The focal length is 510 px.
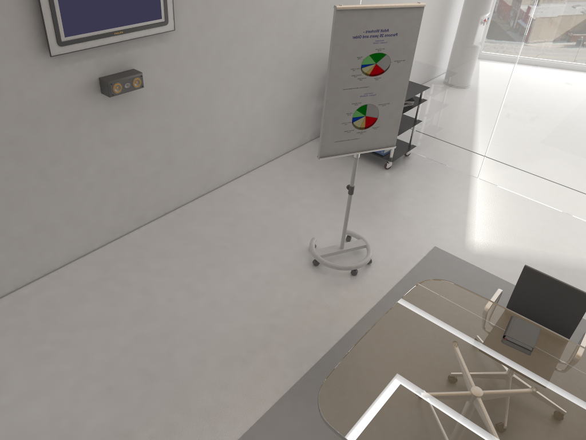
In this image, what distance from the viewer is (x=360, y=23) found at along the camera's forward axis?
3.22 m

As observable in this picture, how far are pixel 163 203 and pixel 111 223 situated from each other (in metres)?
0.55

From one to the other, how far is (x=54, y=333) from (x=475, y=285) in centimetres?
329

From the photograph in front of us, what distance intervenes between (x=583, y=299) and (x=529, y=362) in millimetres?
687

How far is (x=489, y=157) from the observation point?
5.56 m

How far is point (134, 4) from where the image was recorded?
3.56m

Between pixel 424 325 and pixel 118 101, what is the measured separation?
274cm

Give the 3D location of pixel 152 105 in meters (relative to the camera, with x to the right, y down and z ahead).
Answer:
(-1.14, -0.93, 4.12)

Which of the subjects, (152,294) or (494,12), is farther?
(494,12)

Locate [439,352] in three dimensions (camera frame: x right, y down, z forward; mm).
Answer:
(782, 706, 2704)

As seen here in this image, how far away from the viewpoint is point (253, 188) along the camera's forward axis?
5245 millimetres

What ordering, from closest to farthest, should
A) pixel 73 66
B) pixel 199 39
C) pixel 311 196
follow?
pixel 73 66 → pixel 199 39 → pixel 311 196

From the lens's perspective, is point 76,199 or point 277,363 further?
point 76,199

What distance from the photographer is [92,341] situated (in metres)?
3.51

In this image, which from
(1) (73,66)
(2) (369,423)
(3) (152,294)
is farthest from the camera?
(3) (152,294)

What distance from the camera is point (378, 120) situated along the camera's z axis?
3.73 metres

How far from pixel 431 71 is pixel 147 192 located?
3320 mm

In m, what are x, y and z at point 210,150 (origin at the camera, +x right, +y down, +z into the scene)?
(-0.79, -0.67, 4.89)

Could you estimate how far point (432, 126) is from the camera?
585 centimetres

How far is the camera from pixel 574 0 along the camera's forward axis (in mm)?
4466

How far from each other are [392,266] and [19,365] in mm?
2900

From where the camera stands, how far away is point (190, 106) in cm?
445

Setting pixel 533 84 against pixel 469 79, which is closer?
pixel 533 84
